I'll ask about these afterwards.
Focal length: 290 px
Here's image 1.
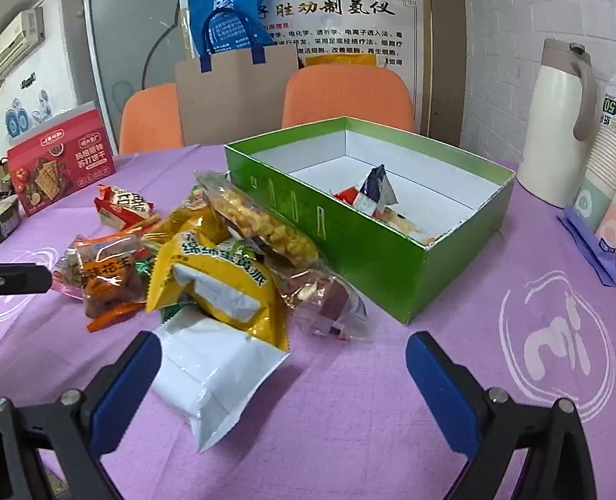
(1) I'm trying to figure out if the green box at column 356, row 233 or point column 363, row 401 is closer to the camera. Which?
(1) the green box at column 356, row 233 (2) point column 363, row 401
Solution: 2
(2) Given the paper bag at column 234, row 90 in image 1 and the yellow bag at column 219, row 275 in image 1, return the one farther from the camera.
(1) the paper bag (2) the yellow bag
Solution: 1
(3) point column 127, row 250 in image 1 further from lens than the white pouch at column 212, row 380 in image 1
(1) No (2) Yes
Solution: 2
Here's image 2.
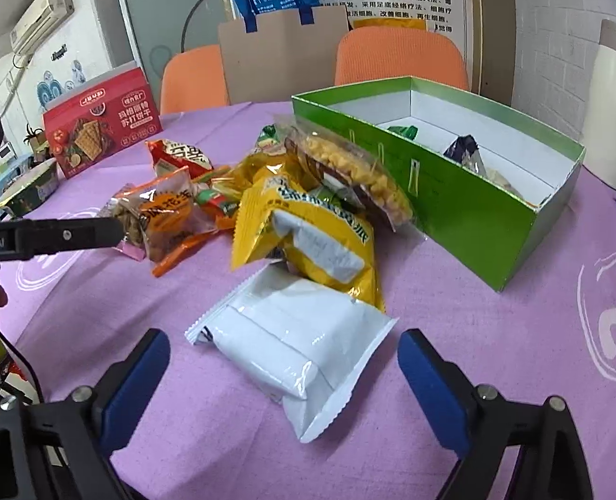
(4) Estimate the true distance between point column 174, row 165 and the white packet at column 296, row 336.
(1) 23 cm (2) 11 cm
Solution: 1
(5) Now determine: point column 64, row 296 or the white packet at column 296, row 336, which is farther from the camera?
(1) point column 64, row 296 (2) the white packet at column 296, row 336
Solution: 1
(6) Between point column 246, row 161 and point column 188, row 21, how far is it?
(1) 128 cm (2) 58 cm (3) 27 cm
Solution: 1
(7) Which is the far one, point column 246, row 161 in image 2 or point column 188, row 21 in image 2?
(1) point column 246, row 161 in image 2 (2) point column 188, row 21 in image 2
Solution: 2
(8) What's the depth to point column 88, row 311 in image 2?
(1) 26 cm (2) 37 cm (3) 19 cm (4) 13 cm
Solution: 3
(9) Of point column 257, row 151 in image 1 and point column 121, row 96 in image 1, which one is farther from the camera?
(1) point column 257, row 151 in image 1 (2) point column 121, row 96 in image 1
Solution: 2
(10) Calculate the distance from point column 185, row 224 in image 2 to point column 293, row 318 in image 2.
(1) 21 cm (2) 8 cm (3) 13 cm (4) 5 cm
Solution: 3
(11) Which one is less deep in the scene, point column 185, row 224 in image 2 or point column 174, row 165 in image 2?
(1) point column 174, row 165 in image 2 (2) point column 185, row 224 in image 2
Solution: 2
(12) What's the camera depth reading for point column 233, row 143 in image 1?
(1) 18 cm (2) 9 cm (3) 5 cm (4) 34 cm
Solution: 4
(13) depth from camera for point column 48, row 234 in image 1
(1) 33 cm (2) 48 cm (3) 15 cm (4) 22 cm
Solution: 1
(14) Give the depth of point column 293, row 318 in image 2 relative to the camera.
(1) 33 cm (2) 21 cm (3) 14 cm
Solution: 3
